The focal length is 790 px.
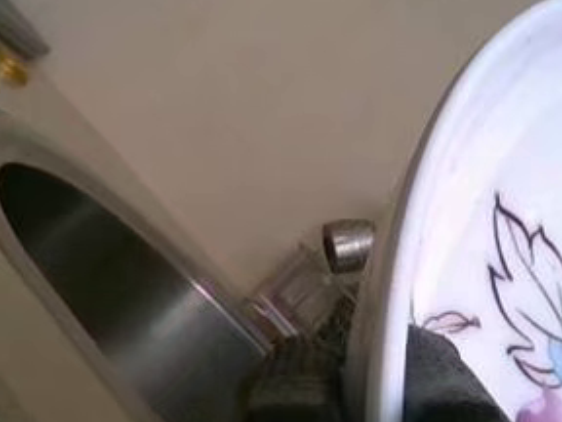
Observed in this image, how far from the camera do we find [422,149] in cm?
9.6

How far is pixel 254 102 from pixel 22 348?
25.88 inches

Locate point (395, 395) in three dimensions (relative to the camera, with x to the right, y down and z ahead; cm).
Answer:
(1.1, 1.7, 7.2)

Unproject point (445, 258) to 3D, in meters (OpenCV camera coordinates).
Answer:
(0.026, 0.008, 0.127)

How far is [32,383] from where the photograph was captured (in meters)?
0.266

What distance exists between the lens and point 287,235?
86.4cm

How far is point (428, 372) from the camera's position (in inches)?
2.91

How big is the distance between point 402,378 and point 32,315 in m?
0.270

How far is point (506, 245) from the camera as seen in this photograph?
140 mm

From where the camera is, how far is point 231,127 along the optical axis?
915 mm

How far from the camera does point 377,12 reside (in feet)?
2.970

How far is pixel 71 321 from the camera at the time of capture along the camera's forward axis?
0.361 meters

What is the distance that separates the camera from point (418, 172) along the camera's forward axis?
9.2 centimetres

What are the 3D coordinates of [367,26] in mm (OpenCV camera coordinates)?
(96, -202, 903)
